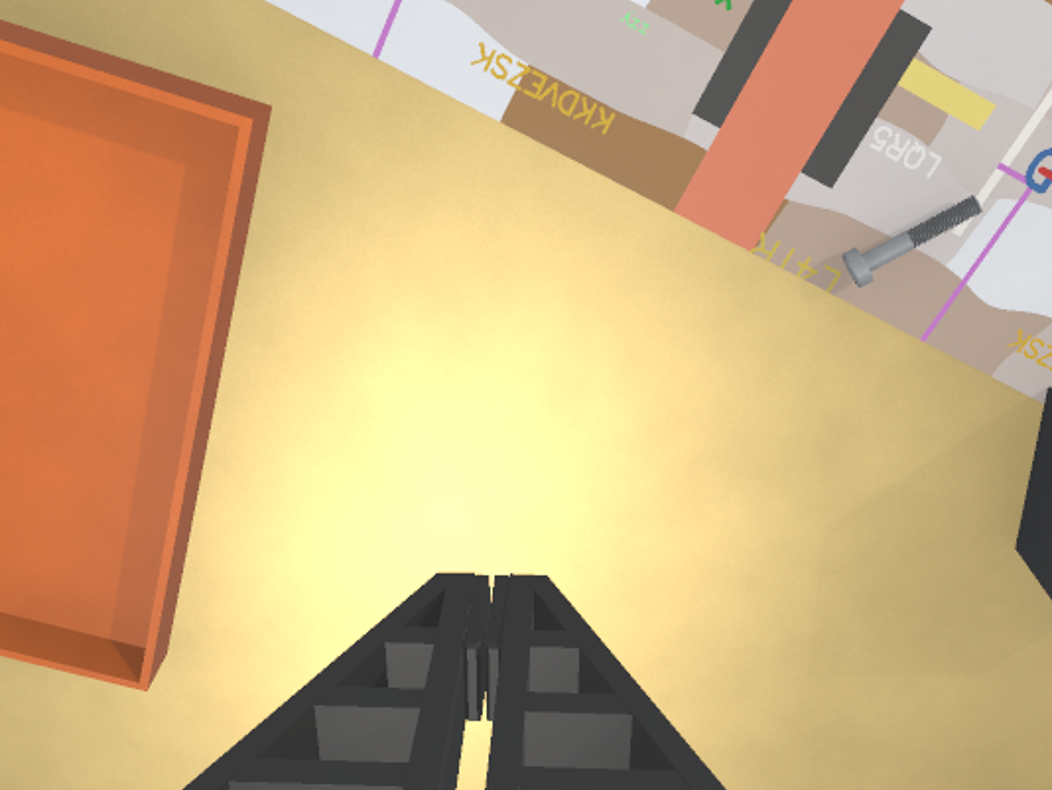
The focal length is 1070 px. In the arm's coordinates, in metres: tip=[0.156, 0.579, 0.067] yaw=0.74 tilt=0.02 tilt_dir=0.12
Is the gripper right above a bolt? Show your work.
Bolt: at (907, 241)
Spot straight below the gripper: (523, 292)
Error right in the picture: about 0.093 m
Error up in the picture: about 0.018 m
Picture right, in the arm's axes = (cos(yaw), sin(yaw)) = (cos(0.74), sin(0.74)) = (0.738, 0.674)
Picture up, in the arm's axes = (-sin(yaw), cos(yaw)) = (-0.674, 0.738)
Move = error right * picture right + error up * picture up = 0.093 * (0.738, 0.674) + 0.018 * (-0.674, 0.738) = (0.057, 0.076) m
Goal = tip + move = (0.156, 0.579) + (0.057, 0.076) = (0.213, 0.655) m
Length of the move = sqrt(0.057^2 + 0.076^2) = 0.095 m
Lined up (within 0.02 m)? 0.095 >= 0.02, so no
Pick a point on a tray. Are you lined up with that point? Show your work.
Tray: at (67, 337)
Spot straight below the gripper: (523, 292)
Error right in the picture: about -0.118 m
Error up in the picture: about -0.013 m
Picture right, in the arm's axes = (cos(yaw), sin(yaw)) = (cos(0.74), sin(0.74)) = (0.738, 0.674)
Picture up, in the arm's axes = (-sin(yaw), cos(yaw)) = (-0.674, 0.738)
Move = error right * picture right + error up * picture up = -0.118 * (0.738, 0.674) + (-0.013) * (-0.674, 0.738) = (-0.078, -0.089) m
Goal = tip + move = (0.156, 0.579) + (-0.078, -0.089) = (0.078, 0.490) m
Length of the move = sqrt((-0.078)^2 + (-0.089)^2) = 0.118 m
Lined up (within 0.02 m)? 0.118 >= 0.02, so no
